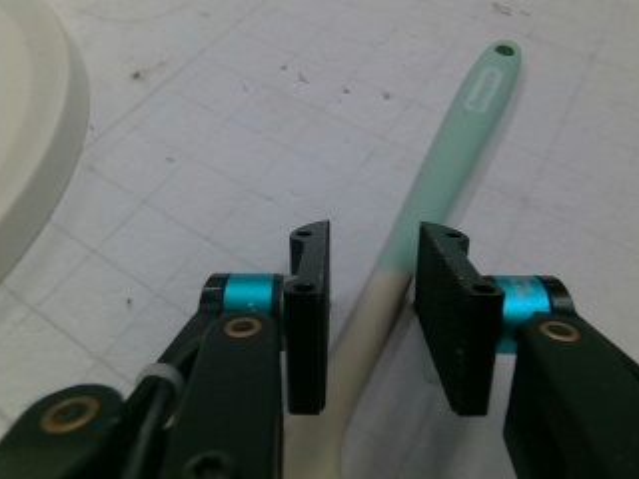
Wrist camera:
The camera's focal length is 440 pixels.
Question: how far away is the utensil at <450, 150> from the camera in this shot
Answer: From the lens, the utensil at <450, 150> is about 13.2cm away.

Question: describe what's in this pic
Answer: An open black two-jaw gripper is over a two-tone utensil lying on a white surface with faint grid lines, with part of a round whitish object at the left edge.

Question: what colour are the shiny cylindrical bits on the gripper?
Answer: They're a bright metallic blue, close to teal.

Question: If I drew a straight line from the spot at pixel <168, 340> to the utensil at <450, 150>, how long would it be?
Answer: The utensil at <450, 150> lies at a distance from the spot at pixel <168, 340> of about 9.6cm.

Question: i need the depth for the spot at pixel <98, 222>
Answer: The camera depth at the spot at pixel <98, 222> is 12.4cm.

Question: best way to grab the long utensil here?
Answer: Close the jaws across the narrow handle from both sides, keeping clear of the surface underneath.

